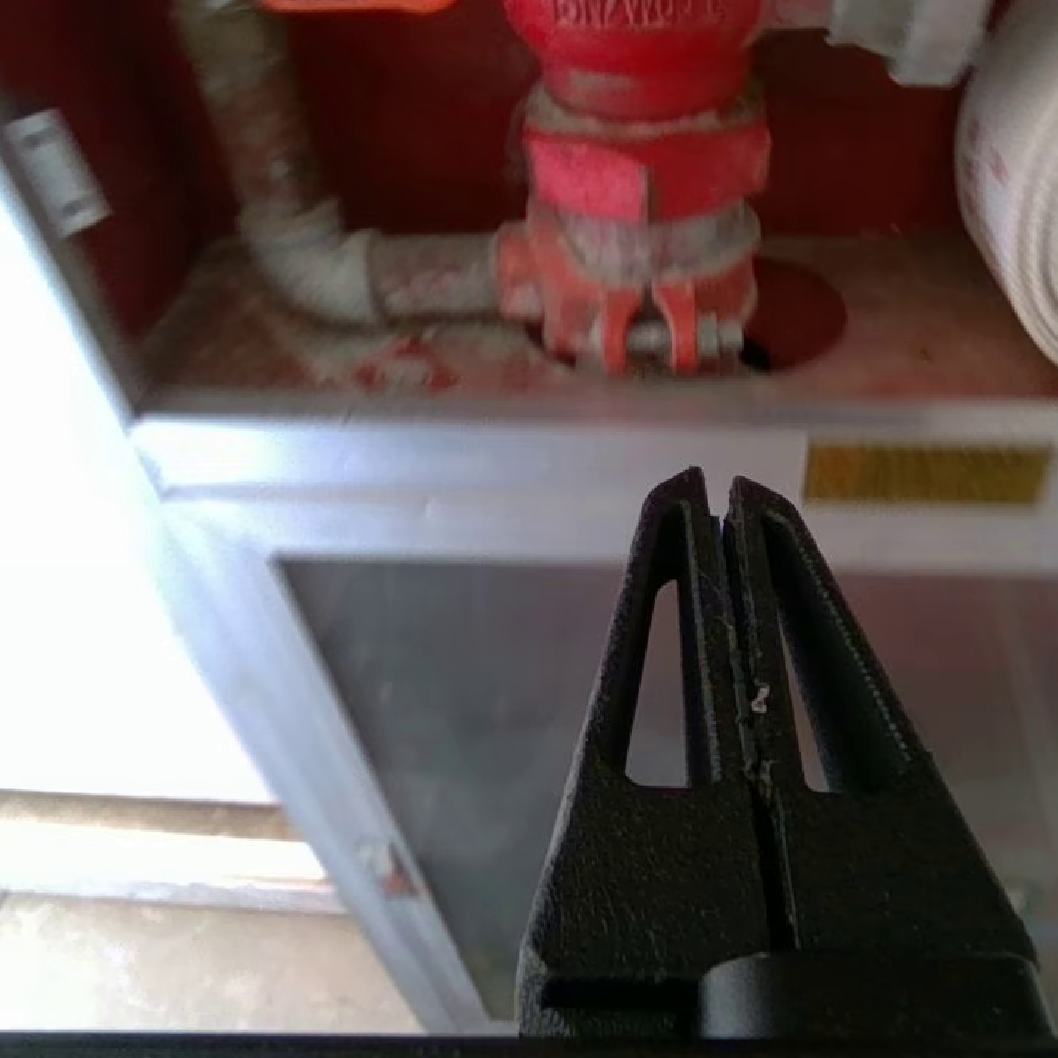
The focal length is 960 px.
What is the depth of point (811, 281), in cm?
43.1
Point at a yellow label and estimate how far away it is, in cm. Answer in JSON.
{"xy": [858, 472], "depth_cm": 35.3}
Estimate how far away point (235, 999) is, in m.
1.122
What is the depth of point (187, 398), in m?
0.373
